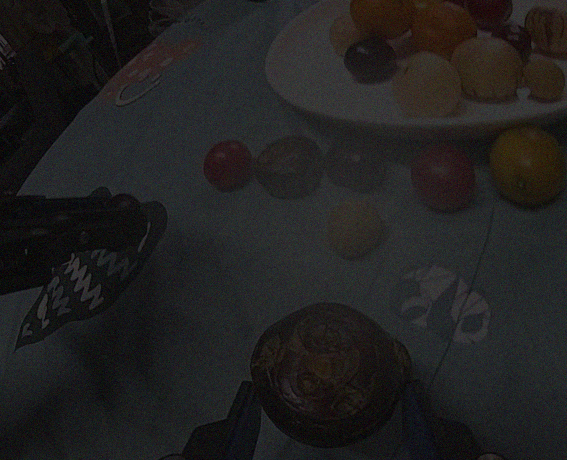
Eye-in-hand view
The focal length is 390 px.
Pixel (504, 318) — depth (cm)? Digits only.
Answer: 13.7
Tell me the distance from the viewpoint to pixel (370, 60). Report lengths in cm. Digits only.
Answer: 23.7
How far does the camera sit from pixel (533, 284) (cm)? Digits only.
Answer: 14.0
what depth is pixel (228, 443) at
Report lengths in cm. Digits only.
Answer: 8.1
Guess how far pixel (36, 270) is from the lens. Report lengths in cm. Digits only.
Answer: 11.2
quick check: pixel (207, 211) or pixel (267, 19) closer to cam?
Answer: pixel (207, 211)
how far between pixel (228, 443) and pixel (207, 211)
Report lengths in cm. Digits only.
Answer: 17.5
